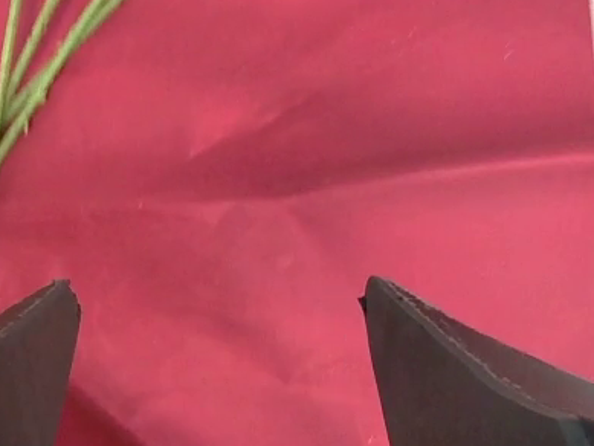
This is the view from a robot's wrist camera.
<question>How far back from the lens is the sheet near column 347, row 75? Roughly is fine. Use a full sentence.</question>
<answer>As far as I can tell, the sheet near column 347, row 75 is 29 centimetres from the camera.</answer>
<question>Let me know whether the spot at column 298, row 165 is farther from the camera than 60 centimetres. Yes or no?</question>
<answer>no</answer>
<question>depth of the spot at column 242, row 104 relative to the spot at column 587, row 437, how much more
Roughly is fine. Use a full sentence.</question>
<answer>Depth-wise, the spot at column 242, row 104 exceeds the spot at column 587, row 437 by 23 centimetres.</answer>
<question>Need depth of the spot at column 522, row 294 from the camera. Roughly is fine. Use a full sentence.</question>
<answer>The distance between the lens and the spot at column 522, row 294 is 30 centimetres.</answer>
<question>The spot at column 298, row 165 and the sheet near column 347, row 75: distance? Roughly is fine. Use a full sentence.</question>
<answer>A string stretched from the spot at column 298, row 165 to the sheet near column 347, row 75 would measure 5 centimetres.</answer>
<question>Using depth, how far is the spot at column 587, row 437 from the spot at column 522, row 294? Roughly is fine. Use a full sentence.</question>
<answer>The 3D distance between the spot at column 587, row 437 and the spot at column 522, row 294 comes to 25 centimetres.</answer>
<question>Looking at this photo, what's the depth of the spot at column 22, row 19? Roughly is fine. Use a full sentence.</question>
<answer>The camera sees the spot at column 22, row 19 at a depth of 29 centimetres.</answer>
